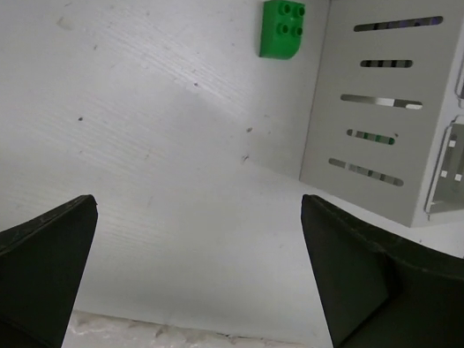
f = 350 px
With respect to the gripper tips, the lateral displacement of the white bin at column 384, row 98 is 15.3 centimetres to the right.
Measured from the camera, the white bin at column 384, row 98 is 28.8 centimetres away.
